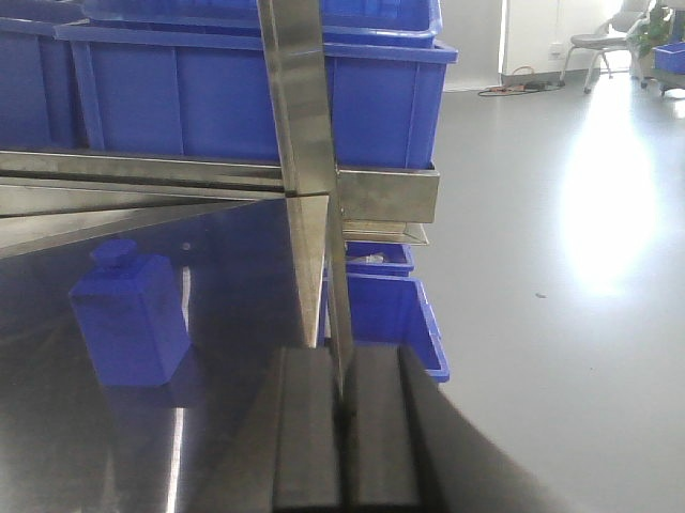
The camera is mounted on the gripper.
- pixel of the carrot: Not in frame
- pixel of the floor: (556, 320)
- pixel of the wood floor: Can't see any wood floor
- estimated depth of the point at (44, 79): 68 cm
